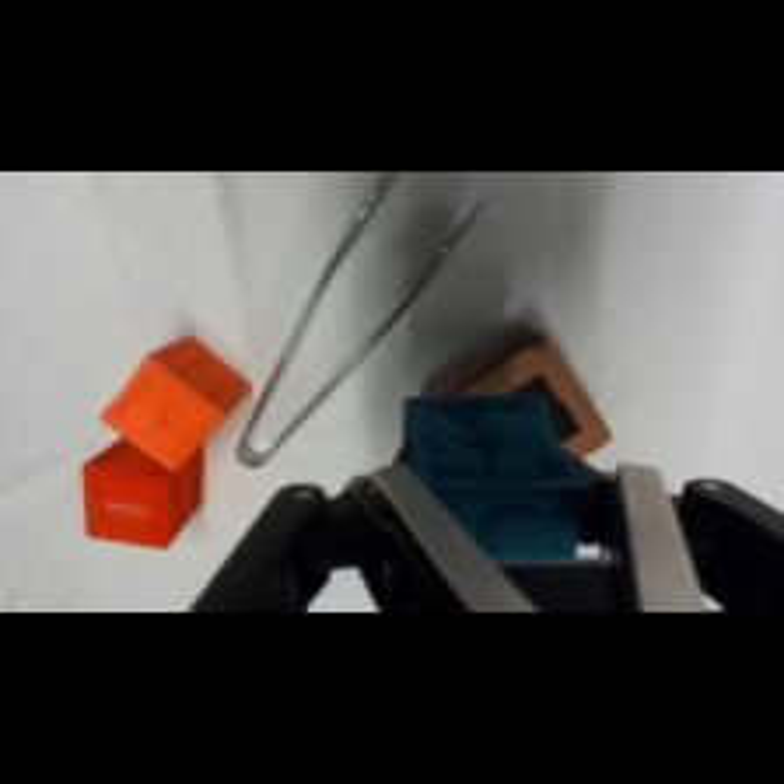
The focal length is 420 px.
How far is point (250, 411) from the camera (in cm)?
30.3
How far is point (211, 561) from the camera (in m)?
0.35
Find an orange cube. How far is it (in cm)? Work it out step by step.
Location: (180, 393)
Opposite edges: (139, 445), (213, 356)
Span in the image = sqrt((213 - 139)^2 + (445 - 356)^2) = 116 px
Actual span: about 7.1 cm
Distance from the camera = focal length * actual span / span in the image = 420 * 7.1 / 116 = 25.7 cm
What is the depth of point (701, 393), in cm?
29.0
